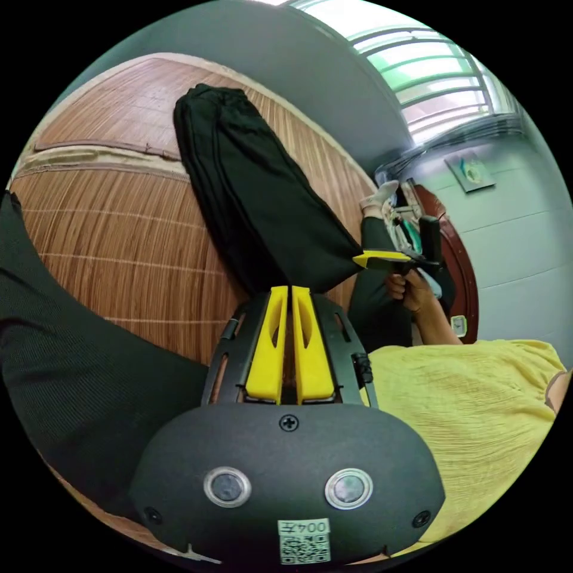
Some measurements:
(1) Distance of pixel (187, 256) from camera < 10 centimeters?
Solution: no
(2) Judging by depth only, is pixel (354, 299) nearer to the viewer than pixel (172, 299)?
Solution: no
(3) Between pixel (354, 299) and pixel (304, 367), what's the distance?
Solution: The distance is about 49.8 centimeters.
(4) I'm wondering how far pixel (220, 145) is from pixel (187, 256).
Solution: Best guess: 26.1 centimeters.
(5) Can you tell how far pixel (347, 216) is from the camera?
Solution: About 65.2 centimeters.
(6) Would pixel (304, 367) be farther from the viewpoint than pixel (354, 316)?
Solution: no
(7) please estimate depth for pixel (220, 145)
Solution: Close to 26.3 centimeters.
